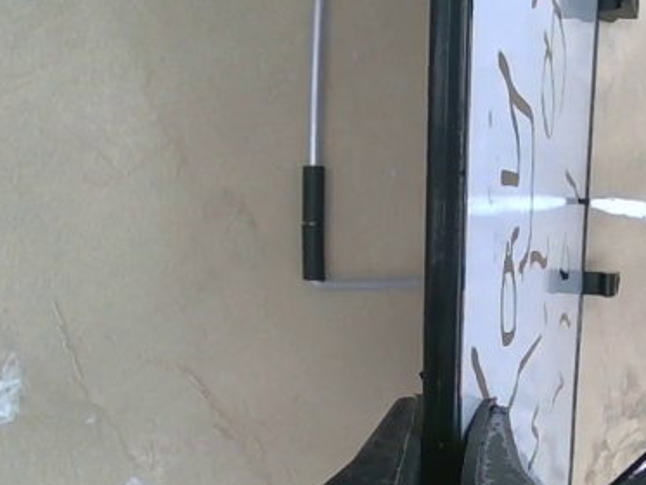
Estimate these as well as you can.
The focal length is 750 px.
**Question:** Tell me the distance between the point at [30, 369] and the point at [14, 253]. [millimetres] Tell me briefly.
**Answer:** Roughly 48 millimeters in a straight line.

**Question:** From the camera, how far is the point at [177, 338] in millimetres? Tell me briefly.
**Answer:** Around 350 millimeters.

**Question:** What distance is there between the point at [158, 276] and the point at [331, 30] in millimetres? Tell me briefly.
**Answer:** 135 millimeters

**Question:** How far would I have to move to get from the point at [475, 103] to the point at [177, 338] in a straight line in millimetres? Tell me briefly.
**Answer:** Just about 257 millimeters.

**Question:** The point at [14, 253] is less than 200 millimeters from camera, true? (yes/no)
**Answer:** no

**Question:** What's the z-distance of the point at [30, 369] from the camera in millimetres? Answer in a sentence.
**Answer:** Its depth is about 335 millimeters.

